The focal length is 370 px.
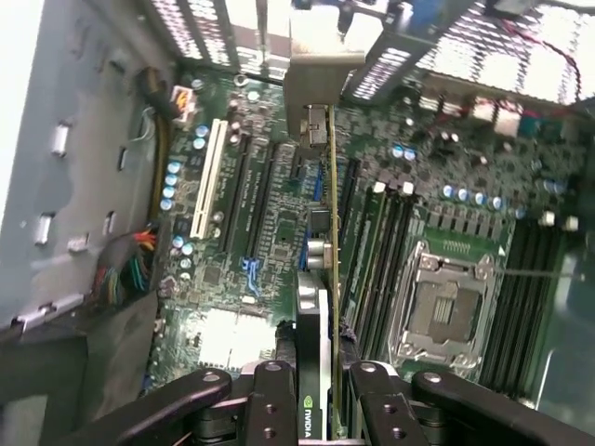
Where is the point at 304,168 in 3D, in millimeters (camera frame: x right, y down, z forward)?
(6, -44, 277)

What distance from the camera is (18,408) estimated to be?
5.60 inches

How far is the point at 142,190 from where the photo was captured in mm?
253

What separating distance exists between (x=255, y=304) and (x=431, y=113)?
19.8 cm

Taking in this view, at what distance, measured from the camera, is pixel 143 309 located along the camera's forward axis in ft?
0.746

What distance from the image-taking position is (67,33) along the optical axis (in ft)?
0.467

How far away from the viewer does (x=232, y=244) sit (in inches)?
10.93

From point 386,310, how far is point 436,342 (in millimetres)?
49

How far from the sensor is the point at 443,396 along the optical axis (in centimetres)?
9.2

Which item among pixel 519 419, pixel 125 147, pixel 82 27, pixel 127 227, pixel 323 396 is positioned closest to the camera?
pixel 519 419

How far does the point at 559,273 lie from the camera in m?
0.295

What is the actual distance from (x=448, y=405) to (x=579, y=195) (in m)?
0.285

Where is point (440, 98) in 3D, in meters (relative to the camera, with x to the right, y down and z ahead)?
(0.105, -0.095, 0.267)

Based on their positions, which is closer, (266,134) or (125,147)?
(125,147)

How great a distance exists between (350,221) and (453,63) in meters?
0.126

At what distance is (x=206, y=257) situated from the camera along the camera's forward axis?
276mm

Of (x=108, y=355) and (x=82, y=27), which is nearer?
(x=82, y=27)

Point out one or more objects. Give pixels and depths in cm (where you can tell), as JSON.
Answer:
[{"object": "NVIDIA label", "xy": [308, 414]}, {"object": "square processor socket", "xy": [446, 297], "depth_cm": 28.7}]
